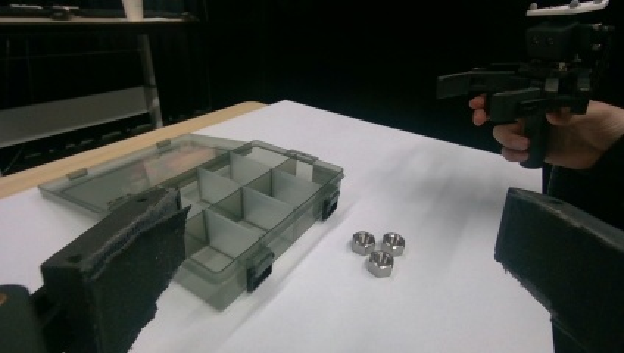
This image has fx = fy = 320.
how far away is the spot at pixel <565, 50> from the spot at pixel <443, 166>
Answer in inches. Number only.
8.3
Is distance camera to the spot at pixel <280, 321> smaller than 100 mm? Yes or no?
no
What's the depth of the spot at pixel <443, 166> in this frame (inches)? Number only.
19.0
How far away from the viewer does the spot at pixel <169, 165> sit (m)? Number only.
0.411
